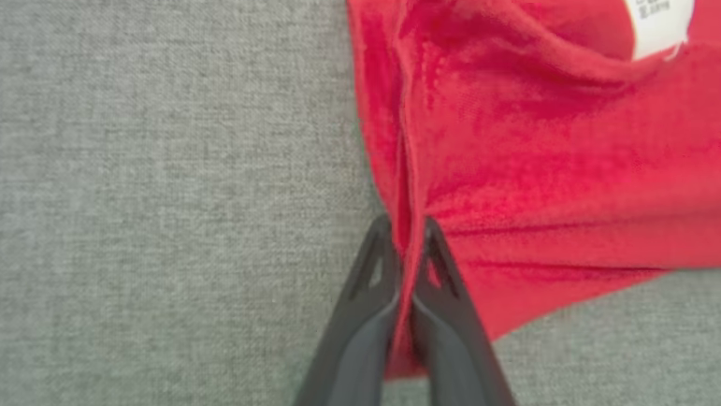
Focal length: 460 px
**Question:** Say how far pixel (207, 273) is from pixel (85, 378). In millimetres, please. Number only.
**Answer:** 33

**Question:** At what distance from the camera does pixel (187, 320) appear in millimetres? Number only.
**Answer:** 104

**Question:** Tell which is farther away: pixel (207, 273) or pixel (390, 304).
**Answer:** pixel (207, 273)

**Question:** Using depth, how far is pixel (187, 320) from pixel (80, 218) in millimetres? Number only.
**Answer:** 34

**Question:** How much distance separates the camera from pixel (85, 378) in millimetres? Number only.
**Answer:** 100

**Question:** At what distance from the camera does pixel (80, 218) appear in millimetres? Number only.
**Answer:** 107

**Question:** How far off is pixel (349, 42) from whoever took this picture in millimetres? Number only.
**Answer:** 122

